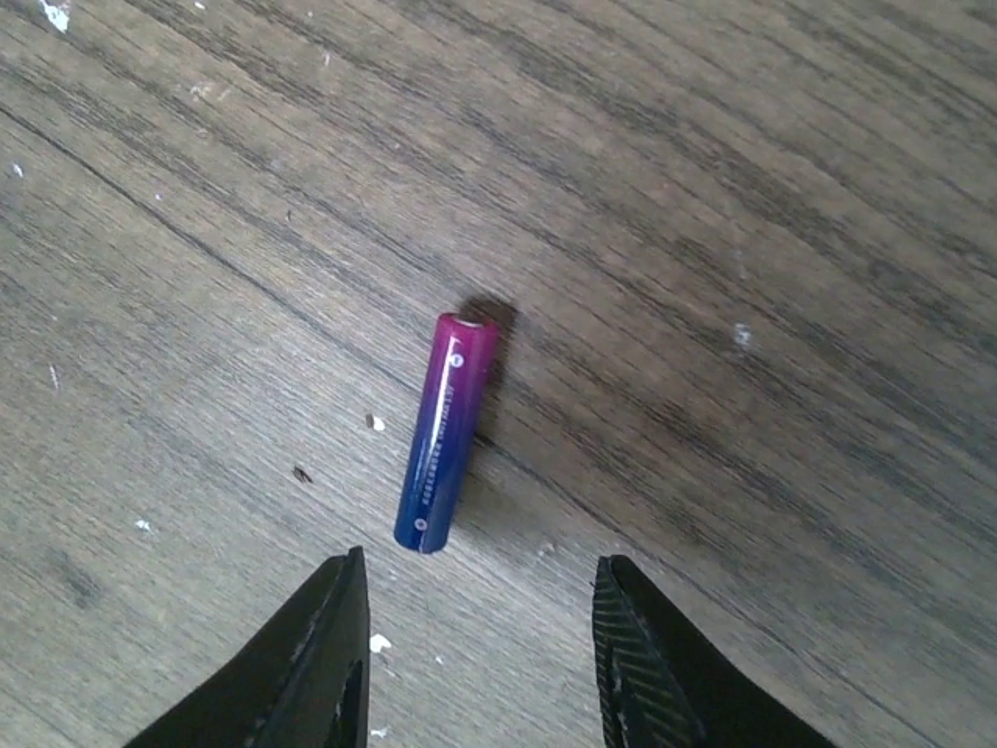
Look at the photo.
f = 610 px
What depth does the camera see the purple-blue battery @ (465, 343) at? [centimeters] 9.9 centimeters.
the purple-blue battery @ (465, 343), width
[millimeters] 10 millimeters.
